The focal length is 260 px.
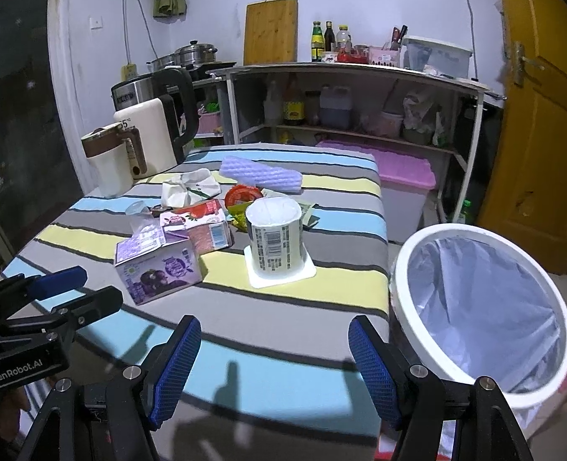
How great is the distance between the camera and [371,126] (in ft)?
3.640

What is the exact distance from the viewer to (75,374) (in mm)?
137

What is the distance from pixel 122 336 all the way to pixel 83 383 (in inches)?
2.30

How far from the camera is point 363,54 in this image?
3.125ft

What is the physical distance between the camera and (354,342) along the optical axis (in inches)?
4.15

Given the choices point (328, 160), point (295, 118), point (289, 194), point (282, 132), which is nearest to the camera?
point (289, 194)

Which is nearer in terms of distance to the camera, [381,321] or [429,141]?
[381,321]

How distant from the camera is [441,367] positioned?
0.452 feet

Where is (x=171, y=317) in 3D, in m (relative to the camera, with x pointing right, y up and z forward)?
(-0.095, -0.073, 0.195)

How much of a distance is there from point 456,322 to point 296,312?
272 millimetres

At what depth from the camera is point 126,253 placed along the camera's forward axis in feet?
0.614

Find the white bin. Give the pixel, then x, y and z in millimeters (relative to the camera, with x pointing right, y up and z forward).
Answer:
[479,308], at (286, -103, 277)

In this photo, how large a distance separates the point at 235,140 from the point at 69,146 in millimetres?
959

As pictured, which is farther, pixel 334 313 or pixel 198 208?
pixel 198 208

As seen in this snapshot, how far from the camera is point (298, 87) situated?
117.8cm

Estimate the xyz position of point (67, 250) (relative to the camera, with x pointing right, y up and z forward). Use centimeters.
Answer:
(-32.6, -2.1, 28.6)

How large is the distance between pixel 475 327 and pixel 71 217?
0.716 metres

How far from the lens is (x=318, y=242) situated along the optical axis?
10.70 inches
